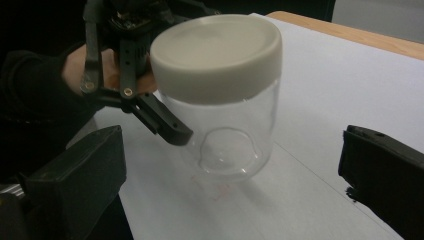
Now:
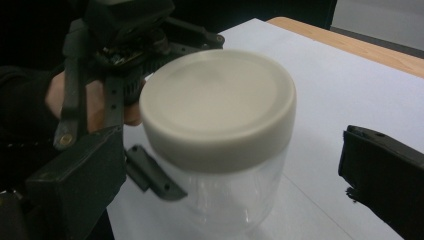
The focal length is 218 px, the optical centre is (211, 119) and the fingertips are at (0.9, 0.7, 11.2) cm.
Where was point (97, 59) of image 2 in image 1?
[112, 24]
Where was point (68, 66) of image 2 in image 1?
[88, 28]
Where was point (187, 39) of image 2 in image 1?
[188, 13]
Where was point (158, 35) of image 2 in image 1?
[163, 7]
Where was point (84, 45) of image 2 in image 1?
[101, 12]
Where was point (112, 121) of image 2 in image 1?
[126, 75]
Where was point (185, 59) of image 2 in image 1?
[188, 23]
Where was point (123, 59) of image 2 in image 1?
[134, 24]
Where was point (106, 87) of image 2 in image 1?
[120, 49]
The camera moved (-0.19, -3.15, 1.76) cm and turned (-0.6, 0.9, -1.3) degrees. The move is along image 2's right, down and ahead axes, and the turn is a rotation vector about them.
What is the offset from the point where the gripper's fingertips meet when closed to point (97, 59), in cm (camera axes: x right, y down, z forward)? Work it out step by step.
Same point in image 1: (112, 24)
Lens distortion: small
Without the rotation = (112, 24) rotated by (0.6, -0.9, 1.3) degrees = (110, 18)
Disparity in y = 18 - 59 = -41 px
Pixels from centre = 18 - 119 = -101 px
Depth = (focal length · move down - pixels from centre · move ahead) / disparity = (218 · (-3.15) - (-101) · 1.76) / (-41) = (-686.7 - (-177.76)) / (-41) = -508.94 / (-41) = 12.4 cm
Right of the camera = (x - centre x) · depth / focal length = (97 - 211) · 12.4 / 218 = -6.5 cm
Down from the camera = (y - centre y) · depth / focal length = (59 - 119) · 12.4 / 218 = -3.4 cm
Offset = (right, down, depth) - fingertips = (-6.5, -3.4, 12.4) - (0.9, 0.7, 11.2) = (-7.4, -4.1, 1.2) cm
If I closed now, would that point be between the fingertips? no
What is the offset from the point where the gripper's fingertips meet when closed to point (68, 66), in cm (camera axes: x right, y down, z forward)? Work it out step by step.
Same point in image 1: (88, 28)
Lens distortion: small
Without the rotation = (88, 28) rotated by (0.6, -0.9, 1.3) degrees = (85, 22)
Disparity in y = 22 - 66 = -44 px
Pixels from centre = 22 - 119 = -97 px
Depth = (focal length · move down - pixels from centre · move ahead) / disparity = (218 · (-3.15) - (-97) · 1.76) / (-44) = (-686.7 - (-170.72)) / (-44) = -515.98 / (-44) = 11.7 cm
Right of the camera = (x - centre x) · depth / focal length = (68 - 211) · 11.7 / 218 = -7.7 cm
Down from the camera = (y - centre y) · depth / focal length = (66 - 119) · 11.7 / 218 = -2.8 cm
Offset = (right, down, depth) - fingertips = (-7.7, -2.8, 11.7) - (0.9, 0.7, 11.2) = (-8.6, -3.5, 0.5) cm
If I closed now, would that point be between the fingertips? no
